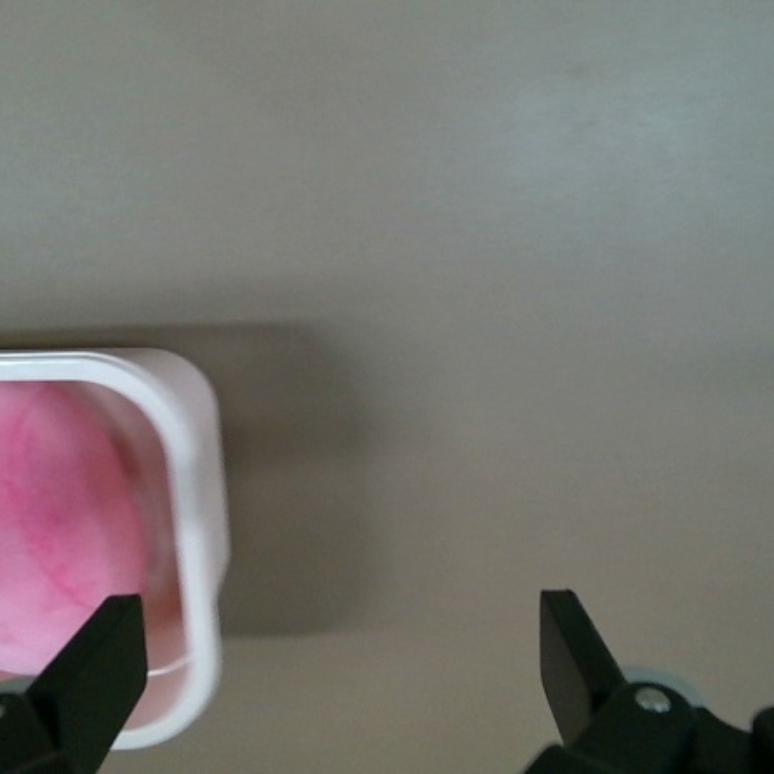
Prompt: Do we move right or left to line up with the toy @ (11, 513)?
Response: left

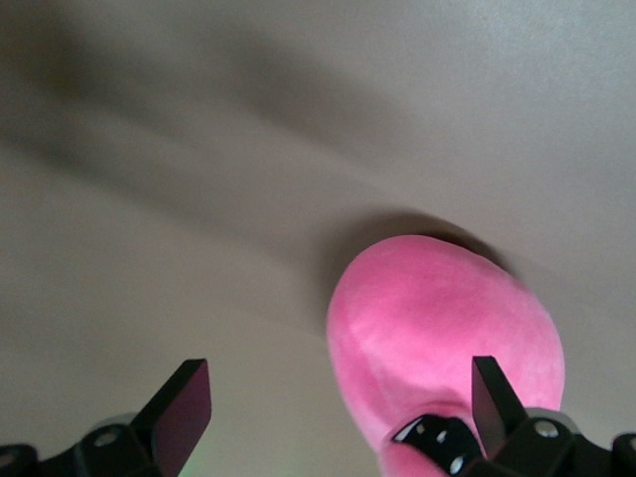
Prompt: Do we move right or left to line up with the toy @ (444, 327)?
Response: right

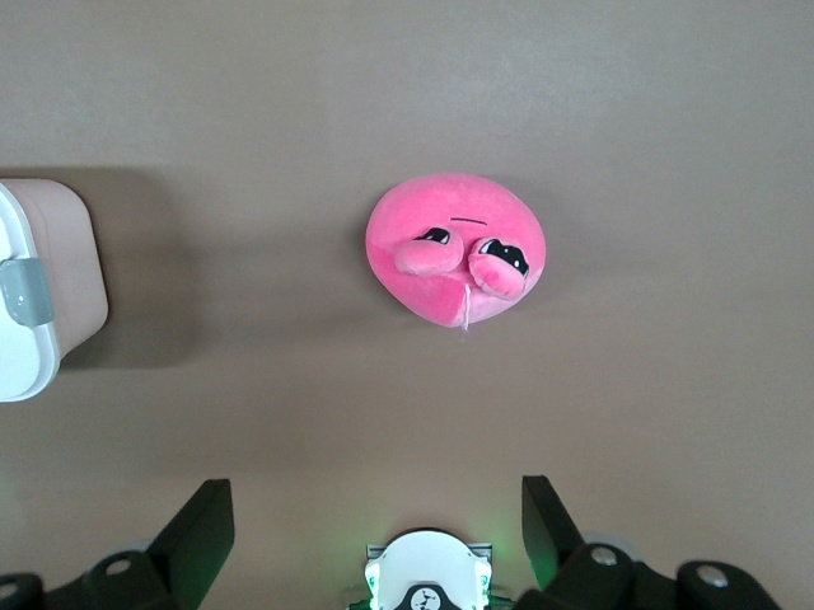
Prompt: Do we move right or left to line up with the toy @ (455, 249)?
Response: right

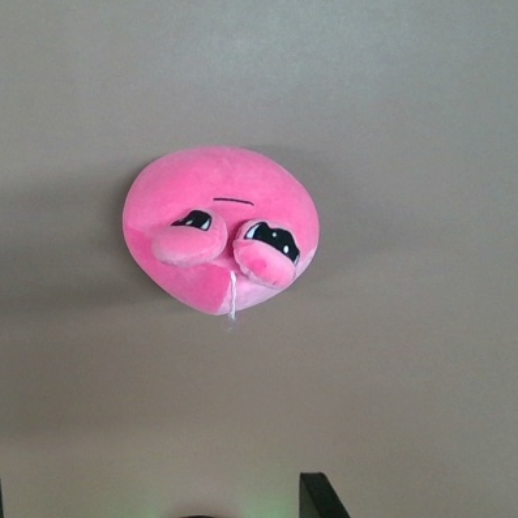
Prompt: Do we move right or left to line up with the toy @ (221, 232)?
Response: right

